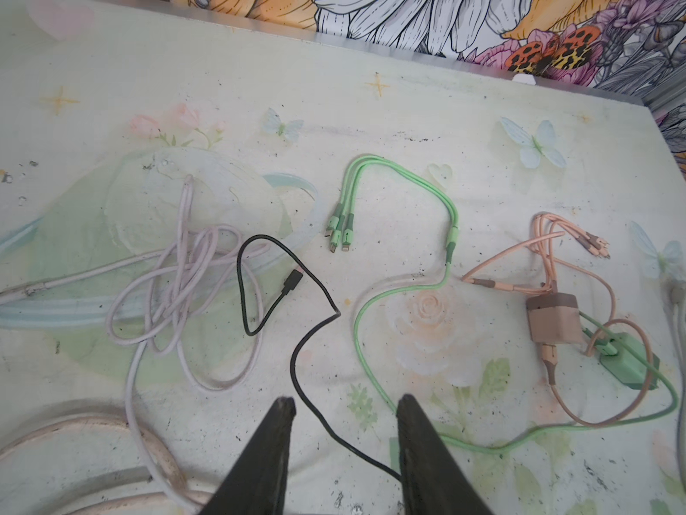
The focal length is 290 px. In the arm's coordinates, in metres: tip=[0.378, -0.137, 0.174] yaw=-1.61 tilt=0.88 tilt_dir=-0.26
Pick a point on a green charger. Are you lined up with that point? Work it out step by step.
Green charger: at (627, 369)
Where the gripper would land, going straight down: (291, 393)
Error right in the image ≈ 0.357 m
Error up in the image ≈ 0.017 m
Image right, in the arm's axes = (cos(yaw), sin(yaw)) = (cos(-1.61), sin(-1.61)) = (-0.039, -0.999)
Image up, in the arm's axes = (-sin(yaw), cos(yaw)) = (0.999, -0.039)
Move = error right × image right + error up × image up = 0.357 × (-0.039, -0.999) + 0.017 × (0.999, -0.039) = (0.003, -0.357) m
Target = tip + move = (0.378, -0.137) + (0.003, -0.357) = (0.381, -0.494) m
Length of the move = √(0.003² + (-0.357)²) = 0.357 m
Lined up (within 0.02 m)? 0.357 ≥ 0.02, so no
